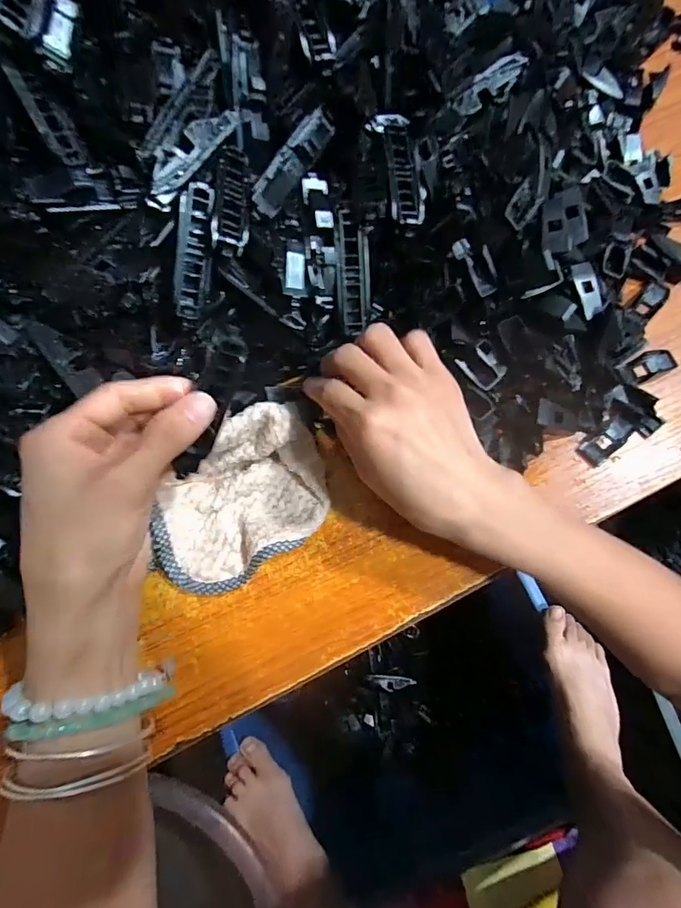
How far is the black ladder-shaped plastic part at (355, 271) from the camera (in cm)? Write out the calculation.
Opposite edges: (347, 204), (352, 337)
True size ≈ 8.5 cm
Apparent size = √((352 - 347)² + (337 - 204)²) = 133 px
Focal length ≈ 450 px
Depth = focal length · true size / apparent size = 450 · 8.5 / 133 = 28.8 cm
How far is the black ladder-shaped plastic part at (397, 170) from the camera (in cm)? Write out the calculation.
Opposite edges: (384, 114), (412, 226)
True size ≈ 7.3 cm
Apparent size = √((412 - 384)² + (226 - 114)²) = 115 px
Depth = focal length · true size / apparent size = 450 · 7.3 / 115 = 28.6 cm
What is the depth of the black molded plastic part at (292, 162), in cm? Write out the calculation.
Opposite edges: (327, 114), (257, 209)
True size ≈ 7.2 cm
Apparent size = √((327 - 257)² + (209 - 114)²) = 118 px
Depth = focal length · true size / apparent size = 450 · 7.2 / 118 = 27.5 cm
